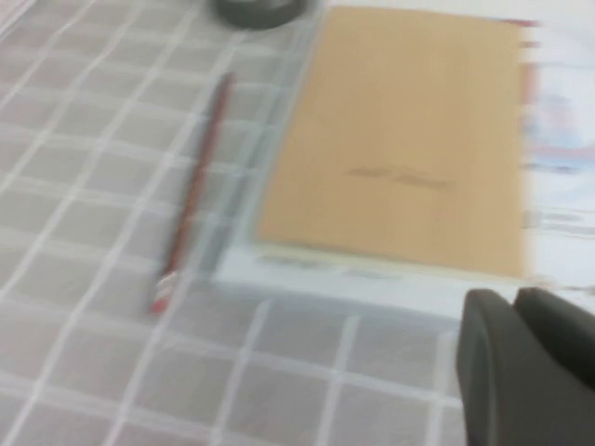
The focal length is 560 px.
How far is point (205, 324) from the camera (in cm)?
29.8
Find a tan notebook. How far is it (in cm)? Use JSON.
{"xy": [400, 158], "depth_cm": 32.5}
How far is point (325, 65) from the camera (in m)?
0.375
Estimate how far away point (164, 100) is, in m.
0.408
